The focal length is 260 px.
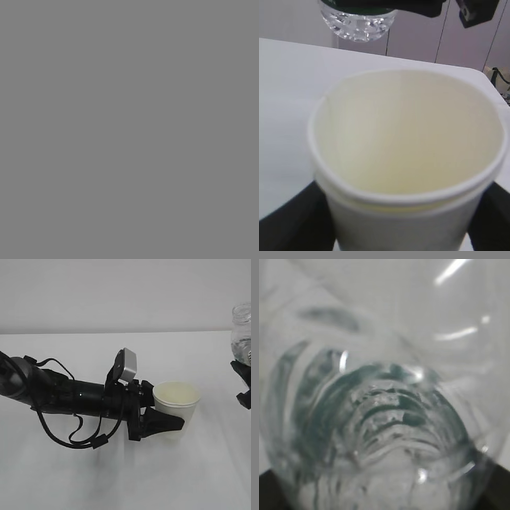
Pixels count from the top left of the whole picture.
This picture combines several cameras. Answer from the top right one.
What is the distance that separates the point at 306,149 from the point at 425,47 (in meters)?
1.922

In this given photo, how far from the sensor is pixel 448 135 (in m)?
0.124

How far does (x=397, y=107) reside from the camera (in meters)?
0.126

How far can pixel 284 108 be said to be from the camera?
30.1 centimetres

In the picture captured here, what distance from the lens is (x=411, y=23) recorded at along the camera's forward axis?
6.280 feet

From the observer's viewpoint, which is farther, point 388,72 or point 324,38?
point 324,38

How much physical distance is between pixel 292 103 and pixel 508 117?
0.949 feet

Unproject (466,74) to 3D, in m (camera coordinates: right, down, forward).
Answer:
(0.154, -0.096, 0.475)

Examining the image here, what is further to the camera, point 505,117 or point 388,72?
point 505,117

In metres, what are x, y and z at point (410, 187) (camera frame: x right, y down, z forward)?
(0.015, 0.036, 0.149)

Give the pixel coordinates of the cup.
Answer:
(406, 152)

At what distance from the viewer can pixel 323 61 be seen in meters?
0.430

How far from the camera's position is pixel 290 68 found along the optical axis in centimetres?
39.1

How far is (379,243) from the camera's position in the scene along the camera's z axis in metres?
0.079

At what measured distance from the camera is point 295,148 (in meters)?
0.247

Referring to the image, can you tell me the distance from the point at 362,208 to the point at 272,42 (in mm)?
474
